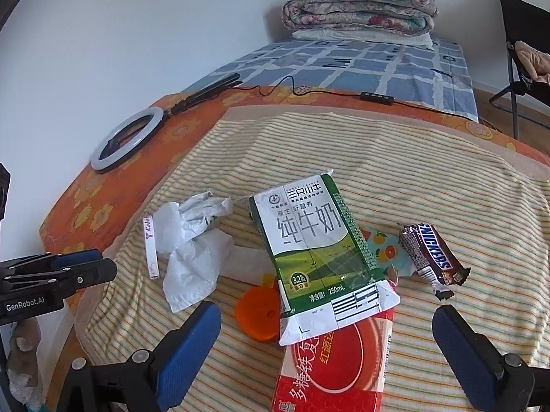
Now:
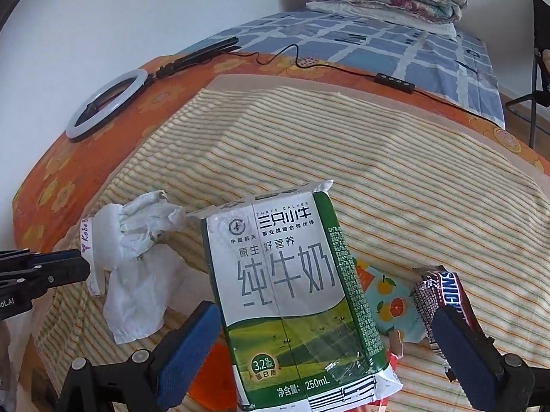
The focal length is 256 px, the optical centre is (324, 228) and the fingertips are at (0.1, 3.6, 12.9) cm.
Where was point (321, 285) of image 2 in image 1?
[332, 227]
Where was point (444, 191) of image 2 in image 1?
[419, 173]
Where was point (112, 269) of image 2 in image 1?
[172, 250]
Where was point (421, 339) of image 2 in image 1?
[411, 273]
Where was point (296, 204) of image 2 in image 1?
[311, 182]
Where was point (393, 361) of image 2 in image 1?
[391, 285]
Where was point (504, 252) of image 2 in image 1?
[475, 211]
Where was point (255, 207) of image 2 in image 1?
[284, 186]
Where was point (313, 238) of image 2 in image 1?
[324, 201]
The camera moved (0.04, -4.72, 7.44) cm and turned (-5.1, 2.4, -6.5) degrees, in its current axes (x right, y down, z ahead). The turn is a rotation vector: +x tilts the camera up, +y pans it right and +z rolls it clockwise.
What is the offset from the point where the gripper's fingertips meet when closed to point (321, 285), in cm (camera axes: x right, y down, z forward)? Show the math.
In image 1: (332, 227)
Lens distortion: small
With the camera's turn undone = (332, 227) rotated by (5.1, -2.4, 6.5) degrees = (323, 205)
Disparity in y = 205 - 285 = -80 px
Pixels from centre = 205 - 228 = -23 px
Depth = (focal length × move down - pixels from centre × move ahead) / disparity = (256 × (-4.72) - (-23) × 7.44) / (-80) = (-1208.32 - (-171.12)) / (-80) = -1037.2 / (-80) = 13.0 cm
Right of the camera = (x - centre x) × depth / focal length = (321 - 324) × 13.0 / 256 = -0.2 cm
Down from the camera = (y - centre y) × depth / focal length = (285 - 228) × 13.0 / 256 = 2.9 cm
From the fingertips = (right, down, depth) - fingertips = (-0.2, 2.9, 13.0) - (0.1, 3.6, 12.9) = (-0.3, -0.7, 0.1) cm
Would closing now pinch that exact spot? yes
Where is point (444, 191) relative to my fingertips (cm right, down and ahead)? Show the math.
In image 1: (419, 173)
Lens distortion: large, but it mostly cancels out here
With the camera's turn undone = (419, 173) rotated by (5.1, -2.4, 6.5) degrees = (416, 160)
Disparity in y = 160 - 191 = -31 px
Pixels from centre = 160 - 228 = -68 px
Depth = (focal length × move down - pixels from centre × move ahead) / disparity = (256 × (-4.72) - (-68) × 7.44) / (-31) = (-1208.32 - (-505.92)) / (-31) = -702.4 / (-31) = 22.7 cm
Right of the camera ≈ 11.5 cm
Down from the camera ≈ -3.6 cm
From the fingertips = (right, down, depth) - fingertips = (11.5, -3.6, 22.7) - (0.1, 3.6, 12.9) = (11.4, -7.2, 9.8) cm
Would closing now pinch that exact spot? no
